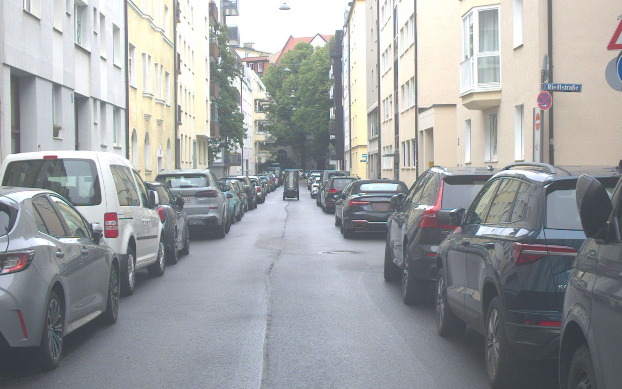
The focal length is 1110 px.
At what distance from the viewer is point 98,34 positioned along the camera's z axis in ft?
110

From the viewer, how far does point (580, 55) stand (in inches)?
984

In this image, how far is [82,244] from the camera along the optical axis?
9613 mm

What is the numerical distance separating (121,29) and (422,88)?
1764 centimetres

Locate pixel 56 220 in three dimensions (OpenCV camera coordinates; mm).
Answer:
(-2037, 237, 8960)

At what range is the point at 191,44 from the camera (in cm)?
6255

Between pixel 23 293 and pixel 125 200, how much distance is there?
18.1 feet

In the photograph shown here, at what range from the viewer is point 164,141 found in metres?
49.4

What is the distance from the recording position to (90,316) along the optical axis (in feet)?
32.0

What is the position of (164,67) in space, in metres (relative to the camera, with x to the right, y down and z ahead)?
(-6.48, -5.44, 49.59)

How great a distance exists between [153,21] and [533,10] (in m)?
22.3

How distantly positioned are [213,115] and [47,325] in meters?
63.7

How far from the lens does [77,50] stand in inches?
1167

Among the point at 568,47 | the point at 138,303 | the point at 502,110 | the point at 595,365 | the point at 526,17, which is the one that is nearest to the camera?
the point at 595,365

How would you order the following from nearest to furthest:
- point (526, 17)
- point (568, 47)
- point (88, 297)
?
1. point (88, 297)
2. point (568, 47)
3. point (526, 17)

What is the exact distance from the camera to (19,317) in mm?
8060

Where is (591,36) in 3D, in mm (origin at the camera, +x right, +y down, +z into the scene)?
(6366, -3453, 25001)

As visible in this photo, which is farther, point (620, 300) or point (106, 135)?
point (106, 135)

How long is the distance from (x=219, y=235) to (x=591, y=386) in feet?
70.6

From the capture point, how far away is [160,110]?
47.1 meters

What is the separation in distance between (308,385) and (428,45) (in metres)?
40.5

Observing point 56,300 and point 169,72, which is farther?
point 169,72

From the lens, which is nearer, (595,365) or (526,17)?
(595,365)
